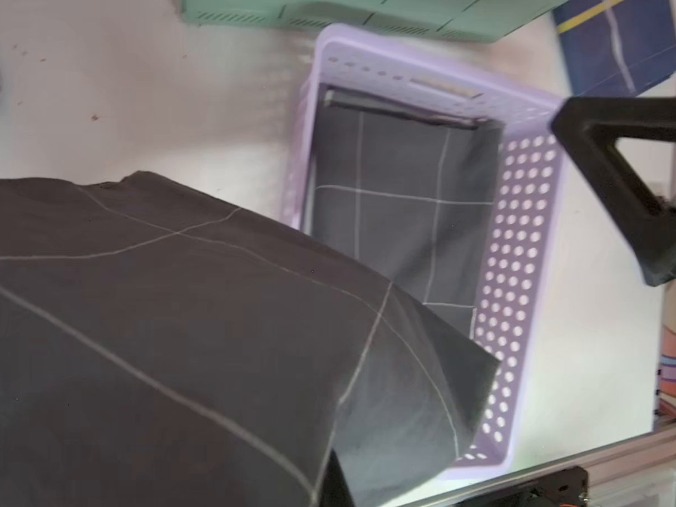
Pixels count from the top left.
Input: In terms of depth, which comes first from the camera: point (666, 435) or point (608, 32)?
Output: point (608, 32)
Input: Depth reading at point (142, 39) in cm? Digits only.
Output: 29.6
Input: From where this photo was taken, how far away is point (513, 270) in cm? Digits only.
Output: 39.9
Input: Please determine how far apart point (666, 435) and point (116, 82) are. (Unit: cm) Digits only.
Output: 83.3
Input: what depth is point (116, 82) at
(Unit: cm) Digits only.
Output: 29.1
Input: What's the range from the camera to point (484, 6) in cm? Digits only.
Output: 33.7
